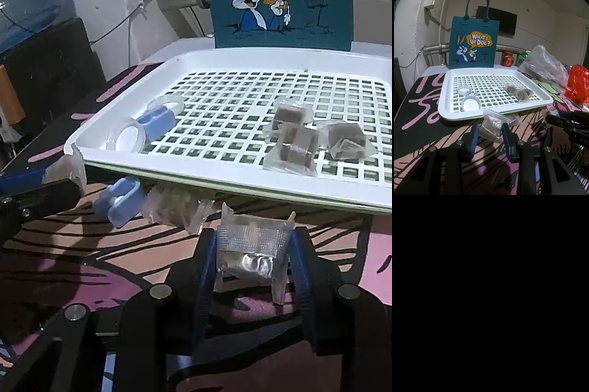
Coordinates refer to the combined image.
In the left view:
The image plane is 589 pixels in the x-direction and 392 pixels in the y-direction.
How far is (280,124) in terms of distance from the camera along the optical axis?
0.724 feet

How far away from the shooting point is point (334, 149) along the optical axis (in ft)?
0.601

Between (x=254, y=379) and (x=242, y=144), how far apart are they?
0.589 feet

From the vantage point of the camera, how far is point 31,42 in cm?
40.9

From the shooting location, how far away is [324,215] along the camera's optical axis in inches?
7.08

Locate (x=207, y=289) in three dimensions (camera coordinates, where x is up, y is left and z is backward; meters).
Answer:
(-0.031, -0.003, -0.093)

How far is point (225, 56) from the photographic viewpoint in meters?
0.367

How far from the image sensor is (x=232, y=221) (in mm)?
130

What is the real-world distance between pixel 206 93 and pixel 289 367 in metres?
0.297

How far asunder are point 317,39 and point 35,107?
0.517m

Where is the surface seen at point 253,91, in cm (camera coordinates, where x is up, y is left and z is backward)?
(11.8, -6.3, -30.7)

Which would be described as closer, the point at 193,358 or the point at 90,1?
the point at 193,358

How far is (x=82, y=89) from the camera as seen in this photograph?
55.6cm

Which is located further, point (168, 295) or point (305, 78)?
point (305, 78)

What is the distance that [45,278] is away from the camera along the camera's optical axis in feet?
0.640

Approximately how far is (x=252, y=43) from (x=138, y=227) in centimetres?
42.1

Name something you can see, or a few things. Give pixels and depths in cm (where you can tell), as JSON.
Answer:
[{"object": "small clear packet", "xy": [252, 247]}, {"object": "blue clip", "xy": [121, 202], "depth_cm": 20.9}]

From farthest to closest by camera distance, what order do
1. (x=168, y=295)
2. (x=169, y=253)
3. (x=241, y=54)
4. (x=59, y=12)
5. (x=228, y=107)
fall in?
(x=59, y=12) → (x=241, y=54) → (x=228, y=107) → (x=169, y=253) → (x=168, y=295)
